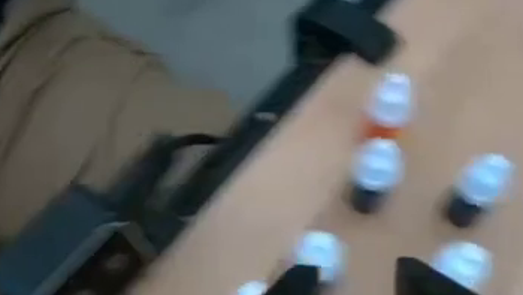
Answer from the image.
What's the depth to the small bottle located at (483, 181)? Estimated at 19.9 centimetres.
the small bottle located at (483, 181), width My estimate is 1.8 centimetres.
